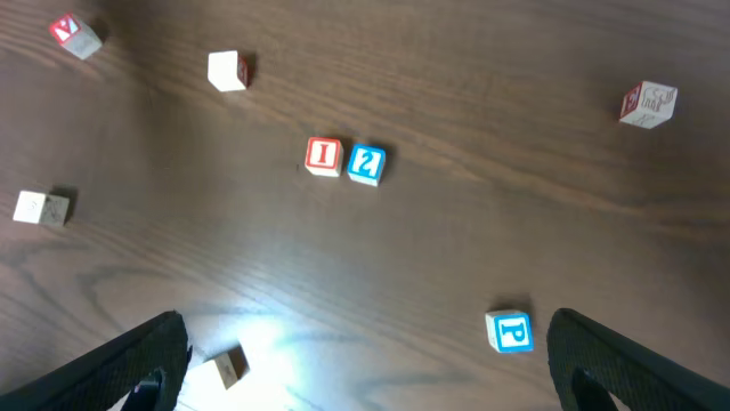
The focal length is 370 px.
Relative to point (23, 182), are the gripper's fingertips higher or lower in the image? Lower
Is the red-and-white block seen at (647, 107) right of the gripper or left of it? Right
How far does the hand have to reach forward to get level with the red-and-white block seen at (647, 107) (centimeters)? ~27.1 cm
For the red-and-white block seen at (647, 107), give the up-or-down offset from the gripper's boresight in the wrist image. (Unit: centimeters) Up 1.2 cm
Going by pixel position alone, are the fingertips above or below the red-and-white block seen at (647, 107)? Below
